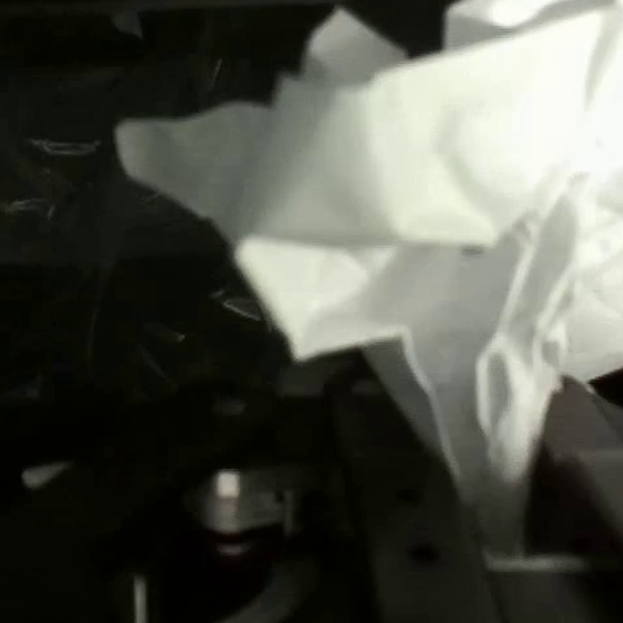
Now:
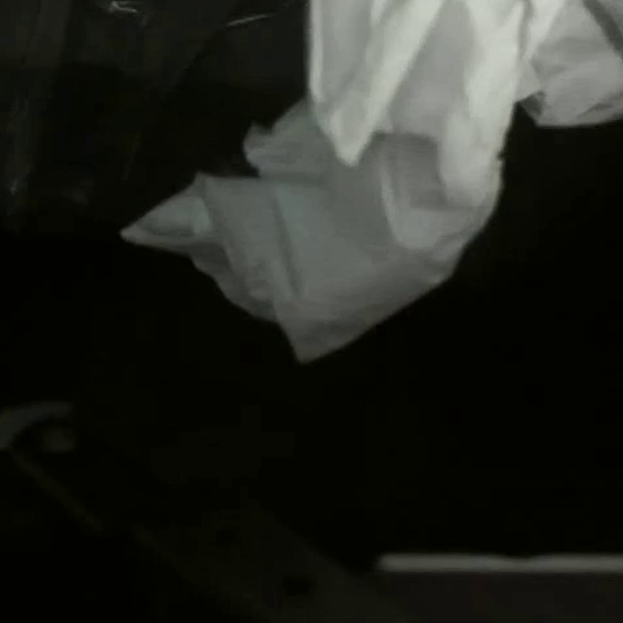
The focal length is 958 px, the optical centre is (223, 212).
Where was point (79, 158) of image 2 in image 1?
[22, 355]
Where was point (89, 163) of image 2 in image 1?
[33, 358]
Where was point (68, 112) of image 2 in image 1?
[1, 314]
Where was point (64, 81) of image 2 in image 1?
out of view
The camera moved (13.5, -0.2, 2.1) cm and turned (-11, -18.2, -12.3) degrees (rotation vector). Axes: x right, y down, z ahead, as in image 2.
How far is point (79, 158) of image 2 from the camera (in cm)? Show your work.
Match in image 1: (22, 355)
Lens distortion: small
Corrected for the turn = (22, 355) rotated by (11, 18.2, 12.3) degrees = (323, 157)
Disparity in x = 323 - 79 = 244 px
Pixels from centre = 323 - 223 = 100 px
Depth = (focal length × move right - pixels from centre × move ahead) / disparity = (958 × 13.5 - 100 × 2.1) / 244 = (12933 - 210) / 244 = 12723 / 244 = 52.1 cm
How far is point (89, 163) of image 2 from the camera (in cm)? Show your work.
Match in image 1: (33, 358)
Lens distortion: small
Corrected for the turn = (33, 358) rotated by (11, 18.2, 12.3) degrees = (333, 162)
Disparity in x = 333 - 89 = 244 px
Pixels from centre = 333 - 223 = 110 px
Depth = (focal length × move right - pixels from centre × move ahead) / disparity = (958 × 13.5 - 110 × 2.1) / 244 = (12933 - 231) / 244 = 12702 / 244 = 52.1 cm
